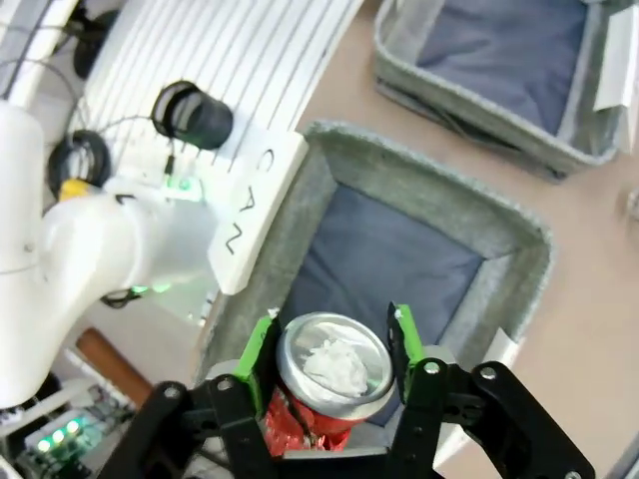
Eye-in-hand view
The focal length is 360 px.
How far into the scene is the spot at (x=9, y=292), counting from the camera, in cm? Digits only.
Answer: 19.8
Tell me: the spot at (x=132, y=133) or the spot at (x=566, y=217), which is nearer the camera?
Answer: spot at (x=566, y=217)
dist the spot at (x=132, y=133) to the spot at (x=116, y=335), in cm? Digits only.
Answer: 112.0
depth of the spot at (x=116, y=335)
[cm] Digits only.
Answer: 134.9
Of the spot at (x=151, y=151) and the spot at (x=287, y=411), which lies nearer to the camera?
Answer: spot at (x=287, y=411)
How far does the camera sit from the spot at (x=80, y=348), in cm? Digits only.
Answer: 131.1
